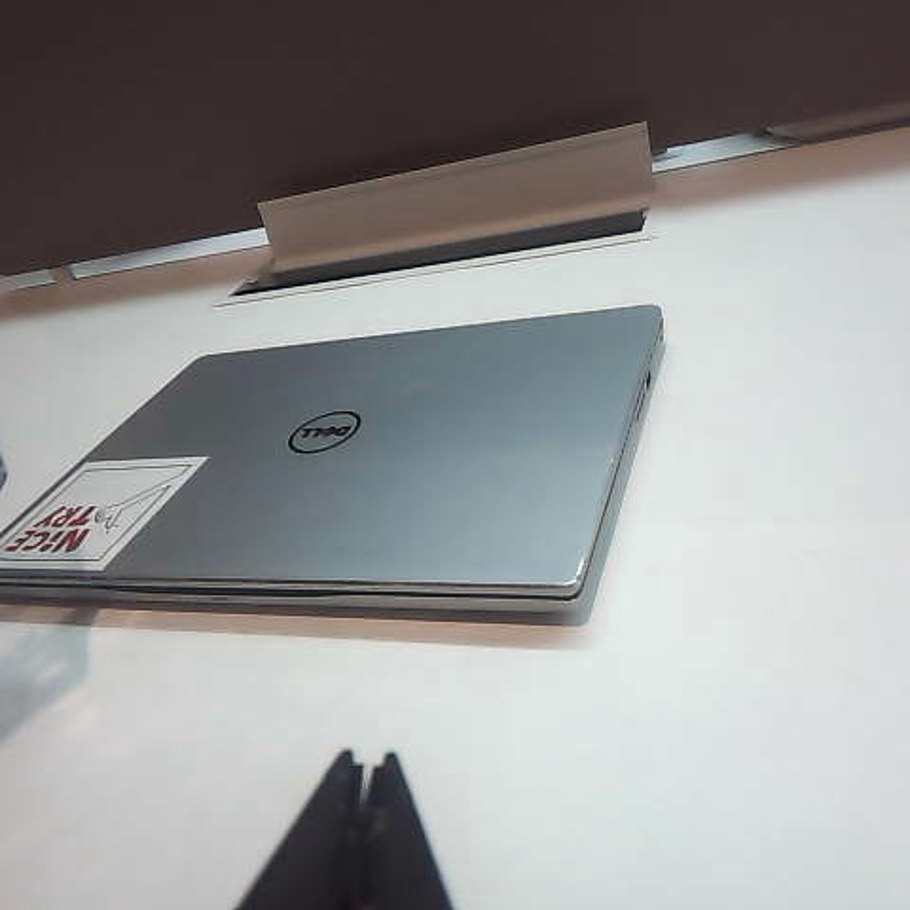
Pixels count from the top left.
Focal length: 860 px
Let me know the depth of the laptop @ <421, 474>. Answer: 38.8 cm
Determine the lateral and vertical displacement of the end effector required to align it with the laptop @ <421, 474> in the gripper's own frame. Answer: left by 1.0 cm, down by 13.0 cm
